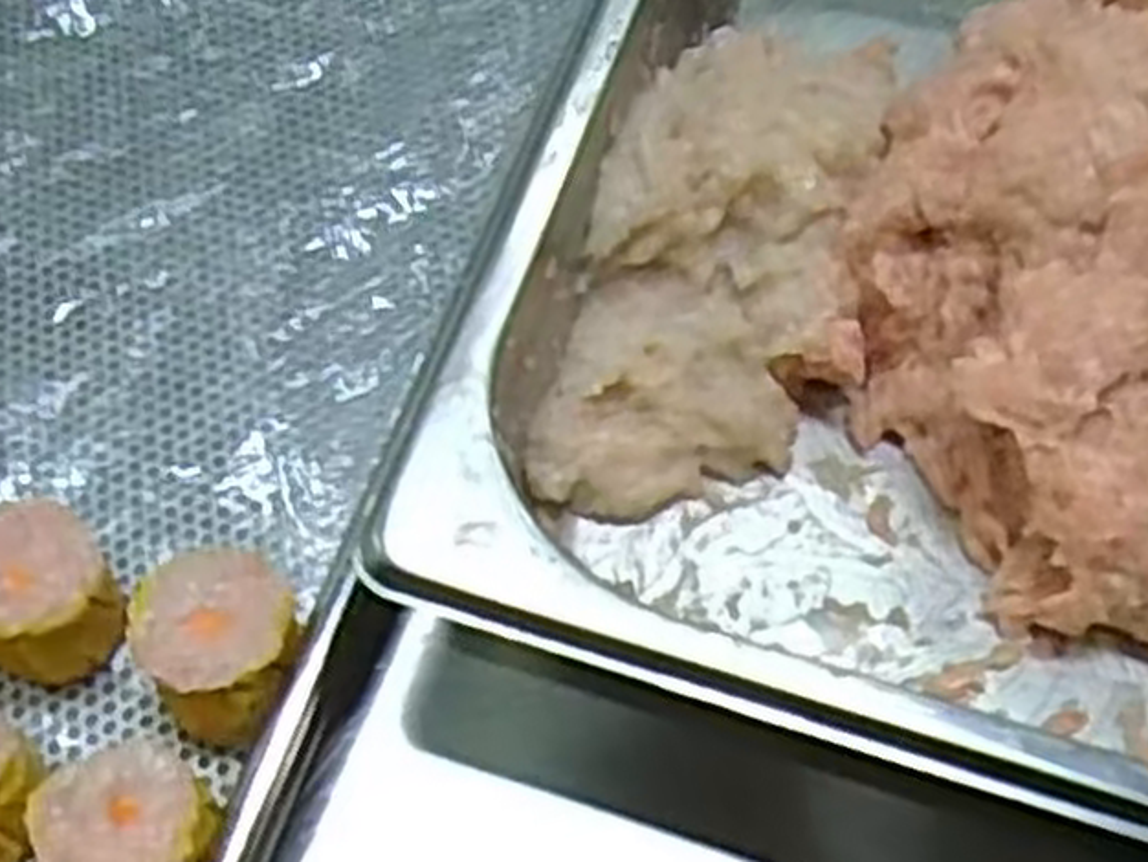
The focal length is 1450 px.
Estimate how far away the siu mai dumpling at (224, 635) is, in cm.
33.4
